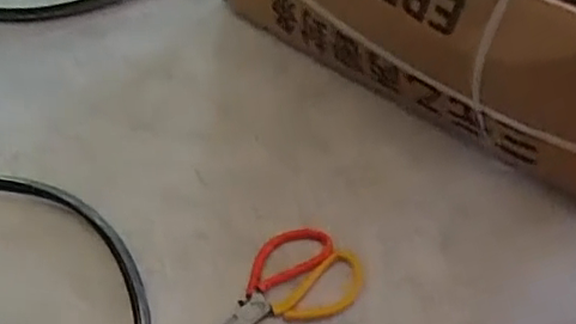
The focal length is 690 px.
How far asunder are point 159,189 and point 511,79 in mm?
364

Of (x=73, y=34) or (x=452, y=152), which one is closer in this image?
(x=452, y=152)

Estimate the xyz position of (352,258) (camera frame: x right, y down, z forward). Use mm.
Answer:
(62, 96, 695)

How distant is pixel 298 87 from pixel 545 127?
0.30 meters

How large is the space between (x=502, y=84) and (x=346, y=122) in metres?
0.20

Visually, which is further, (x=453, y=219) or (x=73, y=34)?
(x=73, y=34)

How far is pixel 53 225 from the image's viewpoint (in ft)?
2.41

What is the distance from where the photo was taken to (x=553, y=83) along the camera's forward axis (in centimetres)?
64.5

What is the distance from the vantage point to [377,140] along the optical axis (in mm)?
800

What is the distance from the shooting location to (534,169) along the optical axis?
0.74m

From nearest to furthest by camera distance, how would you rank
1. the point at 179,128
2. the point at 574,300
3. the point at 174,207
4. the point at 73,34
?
the point at 574,300 → the point at 174,207 → the point at 179,128 → the point at 73,34

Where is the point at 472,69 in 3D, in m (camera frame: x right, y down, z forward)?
(0.175, -0.088, 0.705)

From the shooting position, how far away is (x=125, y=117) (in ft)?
2.74

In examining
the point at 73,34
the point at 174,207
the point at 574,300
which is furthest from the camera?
the point at 73,34

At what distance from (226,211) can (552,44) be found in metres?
0.35

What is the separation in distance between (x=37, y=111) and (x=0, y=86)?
0.267ft

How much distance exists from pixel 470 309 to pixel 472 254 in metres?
0.07

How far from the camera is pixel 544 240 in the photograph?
71.5cm

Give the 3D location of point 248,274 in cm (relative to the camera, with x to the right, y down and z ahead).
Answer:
(-4.0, 11.1, 68.3)

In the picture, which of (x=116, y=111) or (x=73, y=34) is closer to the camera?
(x=116, y=111)

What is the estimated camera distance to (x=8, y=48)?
3.087ft

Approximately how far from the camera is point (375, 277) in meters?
0.68

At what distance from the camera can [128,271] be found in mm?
669
